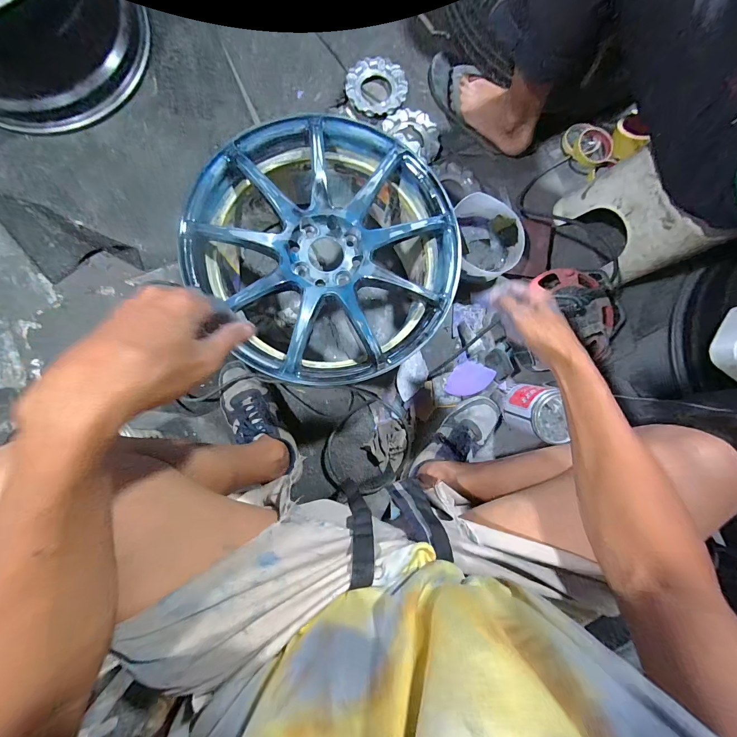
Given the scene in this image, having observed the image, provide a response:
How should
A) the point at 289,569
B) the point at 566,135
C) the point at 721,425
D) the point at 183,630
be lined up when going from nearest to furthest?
the point at 183,630, the point at 289,569, the point at 721,425, the point at 566,135

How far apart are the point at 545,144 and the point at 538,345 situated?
62.7 cm

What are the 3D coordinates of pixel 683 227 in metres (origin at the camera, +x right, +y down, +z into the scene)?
(0.530, -0.237, 0.562)

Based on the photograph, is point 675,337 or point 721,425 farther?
point 675,337

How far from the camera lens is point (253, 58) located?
0.708 m

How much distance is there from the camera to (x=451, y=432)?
2.220ft

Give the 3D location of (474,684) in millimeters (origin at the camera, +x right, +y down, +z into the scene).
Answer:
(65, 193, 204)

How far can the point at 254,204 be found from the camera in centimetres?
62.0

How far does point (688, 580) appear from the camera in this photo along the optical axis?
10.48 inches

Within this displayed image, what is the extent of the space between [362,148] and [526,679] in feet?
2.249

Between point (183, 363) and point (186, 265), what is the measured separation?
0.347 metres

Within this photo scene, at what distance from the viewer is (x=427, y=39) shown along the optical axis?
734mm

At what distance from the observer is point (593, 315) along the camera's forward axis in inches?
26.45

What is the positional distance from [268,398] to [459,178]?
2.064ft

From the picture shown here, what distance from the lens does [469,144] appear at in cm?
73.4

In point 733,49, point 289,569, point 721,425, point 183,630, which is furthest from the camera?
point 721,425

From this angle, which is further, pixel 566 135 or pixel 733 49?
pixel 566 135

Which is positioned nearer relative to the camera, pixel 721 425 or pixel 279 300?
pixel 721 425

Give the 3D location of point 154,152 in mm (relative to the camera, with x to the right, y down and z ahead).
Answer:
(-441, -445, 688)

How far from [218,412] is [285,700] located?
52.9 cm

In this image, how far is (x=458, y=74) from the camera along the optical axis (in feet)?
2.377

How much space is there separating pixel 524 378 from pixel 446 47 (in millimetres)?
743

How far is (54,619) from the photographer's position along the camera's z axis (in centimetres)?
19.3
